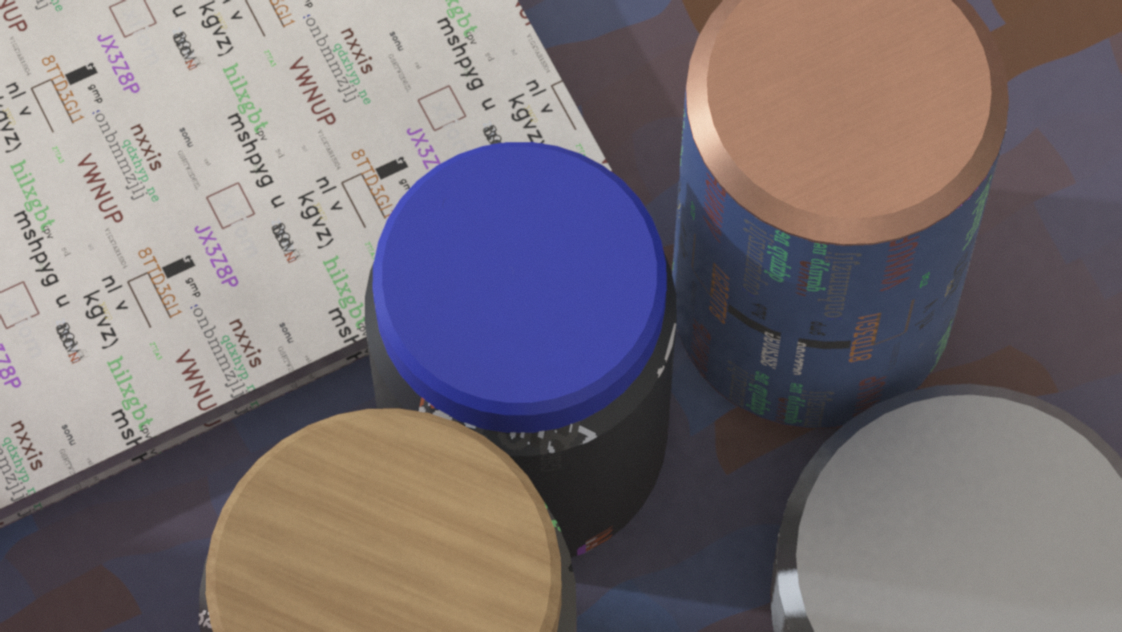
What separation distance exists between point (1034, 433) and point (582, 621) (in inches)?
4.36

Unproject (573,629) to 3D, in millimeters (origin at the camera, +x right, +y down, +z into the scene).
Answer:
(2, 61, 723)

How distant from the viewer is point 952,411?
2.718 ft

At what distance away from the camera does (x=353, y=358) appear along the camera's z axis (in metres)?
0.869

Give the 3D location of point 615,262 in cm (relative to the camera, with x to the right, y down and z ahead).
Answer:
(1.1, -1.1, 76.8)

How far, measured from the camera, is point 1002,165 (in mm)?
887

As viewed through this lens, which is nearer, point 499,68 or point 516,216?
point 516,216

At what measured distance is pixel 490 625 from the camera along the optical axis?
70.3 centimetres

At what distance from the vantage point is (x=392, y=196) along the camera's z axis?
0.872 meters

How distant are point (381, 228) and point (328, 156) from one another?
0.86 inches

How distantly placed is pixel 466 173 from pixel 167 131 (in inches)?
4.98

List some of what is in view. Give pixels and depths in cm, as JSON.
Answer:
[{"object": "jar", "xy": [532, 324], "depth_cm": 76.3}]

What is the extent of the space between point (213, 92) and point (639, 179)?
4.04 inches

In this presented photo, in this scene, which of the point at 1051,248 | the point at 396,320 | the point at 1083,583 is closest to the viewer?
the point at 396,320

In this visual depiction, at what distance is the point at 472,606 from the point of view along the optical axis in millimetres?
704

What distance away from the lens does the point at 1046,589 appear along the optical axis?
2.670ft

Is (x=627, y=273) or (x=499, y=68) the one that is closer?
(x=627, y=273)

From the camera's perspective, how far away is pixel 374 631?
0.702m
